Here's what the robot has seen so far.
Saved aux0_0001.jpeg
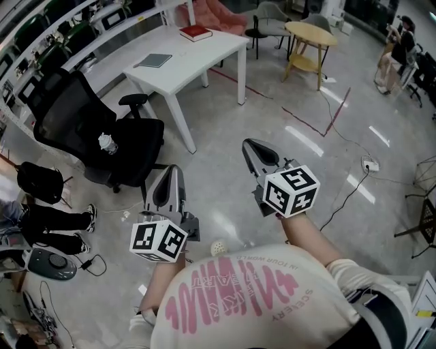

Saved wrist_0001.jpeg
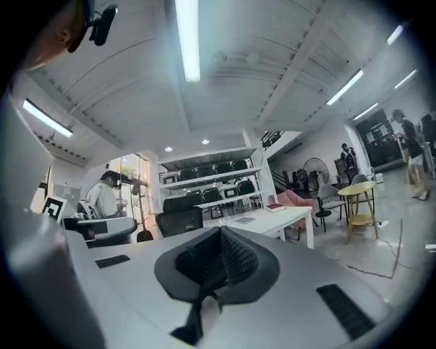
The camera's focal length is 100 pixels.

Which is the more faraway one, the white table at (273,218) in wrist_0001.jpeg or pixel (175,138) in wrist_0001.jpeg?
That's pixel (175,138) in wrist_0001.jpeg.
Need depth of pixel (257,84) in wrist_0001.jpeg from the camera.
Maybe 168 cm.
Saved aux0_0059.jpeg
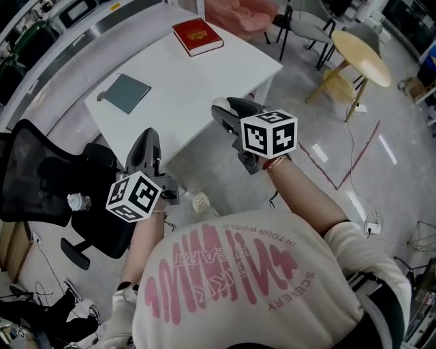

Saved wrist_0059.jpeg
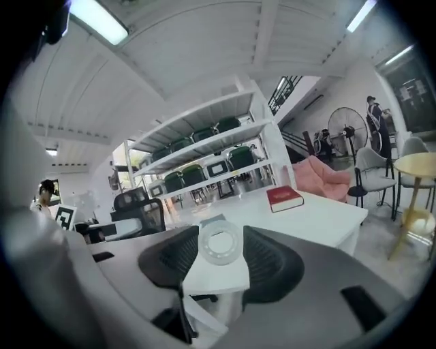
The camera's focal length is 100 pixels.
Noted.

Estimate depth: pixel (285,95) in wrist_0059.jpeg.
Close to 378 cm.
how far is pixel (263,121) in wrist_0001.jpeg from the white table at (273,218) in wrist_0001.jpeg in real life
Approximately 283 cm.
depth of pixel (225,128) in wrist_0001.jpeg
Around 276 cm.
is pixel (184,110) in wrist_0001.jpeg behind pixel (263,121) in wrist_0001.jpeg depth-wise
nope
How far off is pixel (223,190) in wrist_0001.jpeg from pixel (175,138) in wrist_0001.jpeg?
My estimate is 194 cm.
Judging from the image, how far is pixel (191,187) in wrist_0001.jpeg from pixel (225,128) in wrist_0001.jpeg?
~185 cm
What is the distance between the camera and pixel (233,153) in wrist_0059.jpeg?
Roughly 126 cm from the viewpoint.
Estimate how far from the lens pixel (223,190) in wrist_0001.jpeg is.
Maybe 192 cm.
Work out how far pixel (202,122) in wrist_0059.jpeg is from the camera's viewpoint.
It's about 154 cm away.
